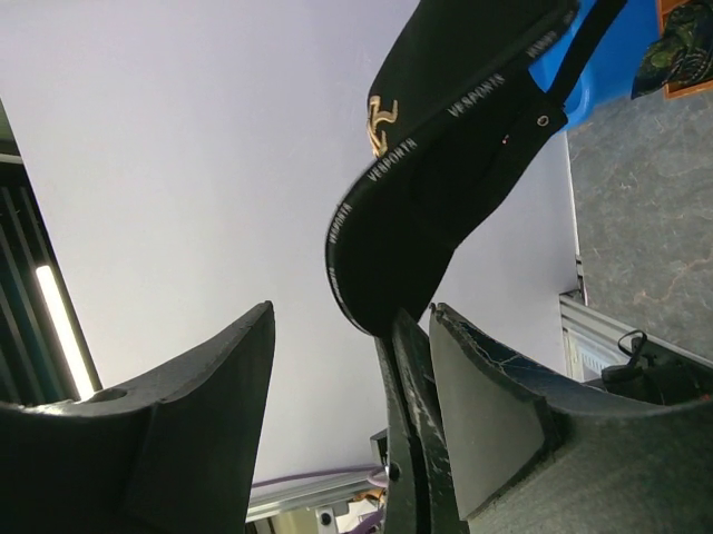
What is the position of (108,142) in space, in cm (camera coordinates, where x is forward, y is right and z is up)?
(74.9, -43.0, 21.8)

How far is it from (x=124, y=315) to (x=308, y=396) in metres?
0.383

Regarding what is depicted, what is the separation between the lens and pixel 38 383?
87.64 inches

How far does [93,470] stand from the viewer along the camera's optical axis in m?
0.051

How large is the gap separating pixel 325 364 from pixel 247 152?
1.412 ft

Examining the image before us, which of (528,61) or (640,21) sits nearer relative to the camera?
(528,61)

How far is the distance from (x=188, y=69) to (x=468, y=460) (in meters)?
0.809

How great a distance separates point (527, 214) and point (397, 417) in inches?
28.75

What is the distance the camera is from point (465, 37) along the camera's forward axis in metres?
0.152

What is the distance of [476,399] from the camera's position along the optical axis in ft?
0.306

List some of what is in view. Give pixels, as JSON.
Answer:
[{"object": "black cap", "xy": [467, 145]}]

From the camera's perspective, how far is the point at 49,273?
238.1cm

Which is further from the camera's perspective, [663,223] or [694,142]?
[663,223]

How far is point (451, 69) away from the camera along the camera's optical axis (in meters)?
0.154

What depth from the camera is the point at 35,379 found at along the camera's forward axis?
220.7 cm

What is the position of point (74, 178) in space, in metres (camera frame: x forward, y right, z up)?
(0.753, -0.493, 0.157)

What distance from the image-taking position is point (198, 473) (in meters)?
0.077

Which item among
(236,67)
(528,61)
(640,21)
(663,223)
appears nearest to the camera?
(528,61)
